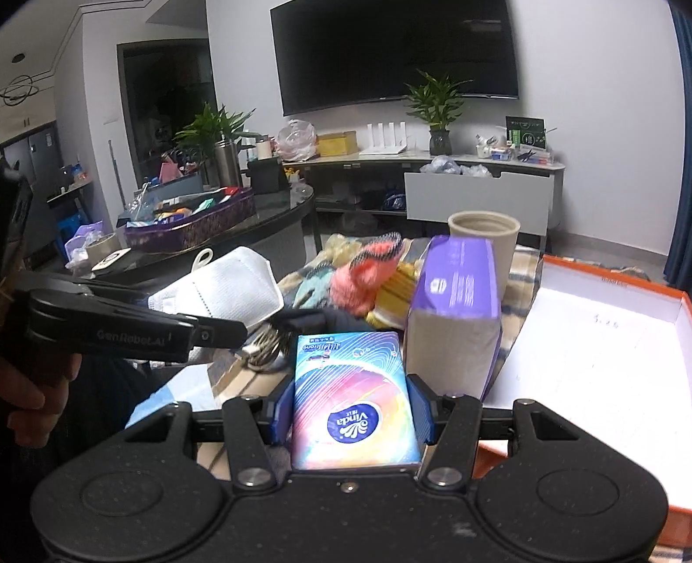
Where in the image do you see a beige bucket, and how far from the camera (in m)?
[487,233], 0.325 m

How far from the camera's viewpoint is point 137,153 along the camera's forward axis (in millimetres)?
2781

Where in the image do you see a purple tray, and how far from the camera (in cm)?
(194,229), 56.0 cm

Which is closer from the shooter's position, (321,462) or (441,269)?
(321,462)

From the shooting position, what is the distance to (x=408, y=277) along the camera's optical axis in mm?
326

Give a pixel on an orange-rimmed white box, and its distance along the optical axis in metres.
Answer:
[610,347], 0.269 metres

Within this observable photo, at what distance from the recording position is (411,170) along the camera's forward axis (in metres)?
1.380

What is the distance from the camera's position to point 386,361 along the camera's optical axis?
0.131 metres

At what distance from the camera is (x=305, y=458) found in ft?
0.325

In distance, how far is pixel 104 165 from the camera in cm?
234.7

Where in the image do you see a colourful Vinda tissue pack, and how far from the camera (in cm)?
[354,400], 11.6 cm

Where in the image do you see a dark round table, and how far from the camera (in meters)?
[269,225], 0.676 meters

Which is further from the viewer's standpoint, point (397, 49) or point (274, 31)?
point (274, 31)

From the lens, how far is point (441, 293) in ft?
0.792

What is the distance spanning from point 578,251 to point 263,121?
215.3cm

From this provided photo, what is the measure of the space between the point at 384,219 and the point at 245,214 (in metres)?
1.228

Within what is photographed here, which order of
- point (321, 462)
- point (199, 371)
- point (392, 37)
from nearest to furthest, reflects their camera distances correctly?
point (321, 462), point (199, 371), point (392, 37)

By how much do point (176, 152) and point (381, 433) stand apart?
3.265 feet

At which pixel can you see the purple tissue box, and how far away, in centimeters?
(457, 304), 22.8 centimeters

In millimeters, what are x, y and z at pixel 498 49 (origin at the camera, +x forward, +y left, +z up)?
(1121, -708, 1122)

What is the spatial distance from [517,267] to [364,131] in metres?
1.556

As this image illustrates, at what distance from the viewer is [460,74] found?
1.282 m

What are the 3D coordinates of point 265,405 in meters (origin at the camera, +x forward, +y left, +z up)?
(0.103, 0.028, -0.042)
